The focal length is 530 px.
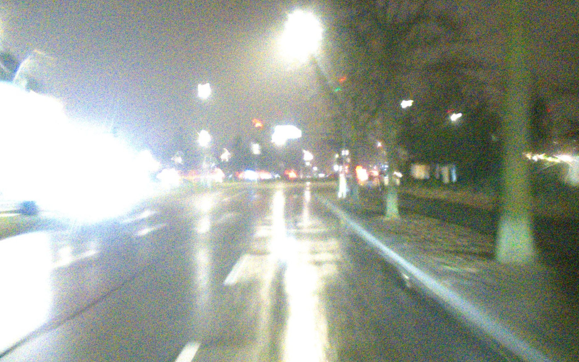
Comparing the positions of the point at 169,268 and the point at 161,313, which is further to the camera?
the point at 169,268

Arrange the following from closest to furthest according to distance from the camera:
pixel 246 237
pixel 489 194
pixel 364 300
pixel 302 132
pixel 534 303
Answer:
pixel 534 303 → pixel 364 300 → pixel 246 237 → pixel 489 194 → pixel 302 132

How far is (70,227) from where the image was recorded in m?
16.4

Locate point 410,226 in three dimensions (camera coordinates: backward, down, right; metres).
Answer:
(-15.95, 1.31, 3.69)

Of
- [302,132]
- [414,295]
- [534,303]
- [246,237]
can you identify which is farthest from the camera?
[302,132]

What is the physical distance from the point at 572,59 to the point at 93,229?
14271 mm

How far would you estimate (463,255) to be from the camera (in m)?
9.64

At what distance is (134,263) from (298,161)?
44.5 meters

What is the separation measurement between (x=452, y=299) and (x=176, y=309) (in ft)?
11.3

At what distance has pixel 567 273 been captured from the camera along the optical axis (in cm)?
778

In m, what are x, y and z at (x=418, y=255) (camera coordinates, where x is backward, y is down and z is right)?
(-9.76, 1.33, 2.39)

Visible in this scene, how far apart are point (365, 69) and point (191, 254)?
12018 mm

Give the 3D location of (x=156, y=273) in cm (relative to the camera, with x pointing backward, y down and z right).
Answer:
(-886, 147, -221)

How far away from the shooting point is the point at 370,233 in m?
14.0

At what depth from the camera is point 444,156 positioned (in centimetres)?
3028

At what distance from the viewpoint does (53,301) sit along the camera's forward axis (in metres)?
6.69

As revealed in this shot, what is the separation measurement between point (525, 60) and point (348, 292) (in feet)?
14.4

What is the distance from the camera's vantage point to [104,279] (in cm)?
817

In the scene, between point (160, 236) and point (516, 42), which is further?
point (160, 236)

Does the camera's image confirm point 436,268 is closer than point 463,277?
No

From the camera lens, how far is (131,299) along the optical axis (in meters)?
6.86

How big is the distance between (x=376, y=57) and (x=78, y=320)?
13.5 metres

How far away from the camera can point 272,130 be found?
5377 centimetres
